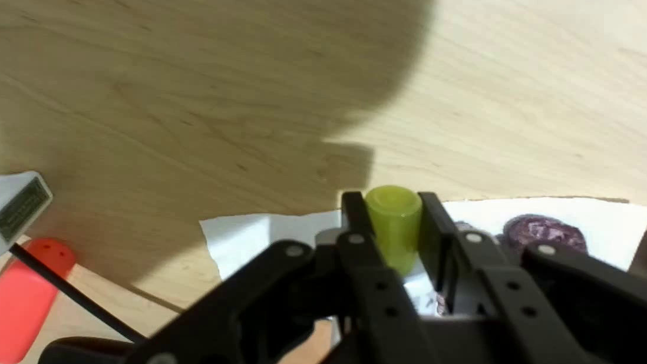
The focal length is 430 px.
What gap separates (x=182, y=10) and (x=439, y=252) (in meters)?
0.17

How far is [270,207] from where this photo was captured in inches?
10.97

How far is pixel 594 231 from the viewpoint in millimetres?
285

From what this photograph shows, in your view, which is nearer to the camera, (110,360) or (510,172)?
(510,172)

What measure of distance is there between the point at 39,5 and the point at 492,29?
223 mm

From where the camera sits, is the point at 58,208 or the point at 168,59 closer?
the point at 168,59

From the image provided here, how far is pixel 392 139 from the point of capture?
0.25 metres

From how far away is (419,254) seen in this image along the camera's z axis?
16.6 cm

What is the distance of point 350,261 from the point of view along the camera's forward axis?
11.6cm

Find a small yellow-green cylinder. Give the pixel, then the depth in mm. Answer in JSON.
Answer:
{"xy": [397, 230], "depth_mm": 157}

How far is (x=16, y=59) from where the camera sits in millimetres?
225

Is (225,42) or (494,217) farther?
(494,217)

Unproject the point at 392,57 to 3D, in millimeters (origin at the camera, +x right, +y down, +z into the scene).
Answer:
(36, -64, 223)

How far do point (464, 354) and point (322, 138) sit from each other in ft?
0.58

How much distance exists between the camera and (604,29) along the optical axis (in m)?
0.21

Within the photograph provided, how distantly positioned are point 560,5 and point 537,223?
0.13 meters

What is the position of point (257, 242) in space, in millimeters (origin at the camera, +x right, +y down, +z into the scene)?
(-45, 42, 296)

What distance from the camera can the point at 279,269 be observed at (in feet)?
0.36
